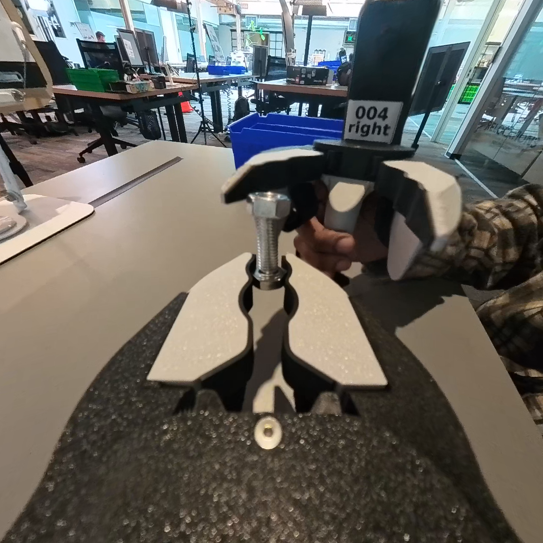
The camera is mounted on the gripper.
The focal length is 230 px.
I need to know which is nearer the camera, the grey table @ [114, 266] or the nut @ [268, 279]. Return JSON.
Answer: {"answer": "nut"}
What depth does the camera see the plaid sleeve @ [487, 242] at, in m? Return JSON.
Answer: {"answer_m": 0.253}
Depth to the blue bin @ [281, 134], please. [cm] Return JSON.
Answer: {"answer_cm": 45.0}
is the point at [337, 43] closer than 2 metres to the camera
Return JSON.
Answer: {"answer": false}
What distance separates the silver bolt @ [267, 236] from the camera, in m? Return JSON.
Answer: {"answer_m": 0.103}
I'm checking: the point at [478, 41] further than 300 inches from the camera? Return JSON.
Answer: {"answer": false}
